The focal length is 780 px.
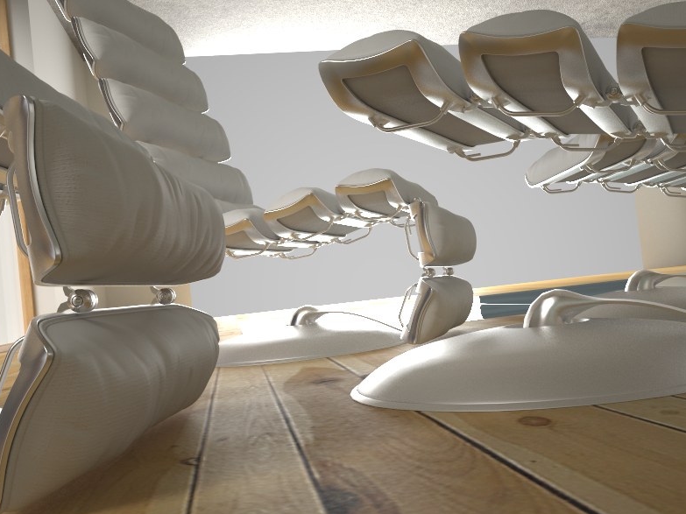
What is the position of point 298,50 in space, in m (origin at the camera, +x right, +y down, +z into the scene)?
(-0.42, -1.98, 7.45)

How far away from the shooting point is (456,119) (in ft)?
3.42

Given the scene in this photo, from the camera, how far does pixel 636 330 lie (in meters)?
0.91

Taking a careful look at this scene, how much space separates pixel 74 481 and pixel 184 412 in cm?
36

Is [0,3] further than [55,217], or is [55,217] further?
[0,3]

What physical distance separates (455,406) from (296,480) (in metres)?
0.27

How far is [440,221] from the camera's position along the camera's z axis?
5.13 feet

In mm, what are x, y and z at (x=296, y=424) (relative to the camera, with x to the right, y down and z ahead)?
(-51, 183, 854)

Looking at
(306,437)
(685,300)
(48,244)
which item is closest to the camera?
(48,244)

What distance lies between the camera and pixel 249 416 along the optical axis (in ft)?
3.12

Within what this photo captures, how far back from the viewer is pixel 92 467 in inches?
24.9

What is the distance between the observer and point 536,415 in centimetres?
74

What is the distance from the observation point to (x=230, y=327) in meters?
4.20

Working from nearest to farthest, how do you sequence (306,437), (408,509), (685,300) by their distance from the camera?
(408,509) → (306,437) → (685,300)

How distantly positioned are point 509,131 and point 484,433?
58cm

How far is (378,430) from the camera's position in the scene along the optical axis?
762 millimetres

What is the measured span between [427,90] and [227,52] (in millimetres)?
6791

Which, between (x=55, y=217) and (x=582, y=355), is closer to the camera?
(x=55, y=217)

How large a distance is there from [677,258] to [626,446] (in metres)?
8.08

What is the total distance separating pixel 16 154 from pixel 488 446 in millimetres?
424

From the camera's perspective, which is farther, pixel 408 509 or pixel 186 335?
pixel 186 335

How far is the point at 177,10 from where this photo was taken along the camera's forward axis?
6.18 m

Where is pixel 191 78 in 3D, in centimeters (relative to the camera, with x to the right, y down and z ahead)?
(-42, -49, 217)
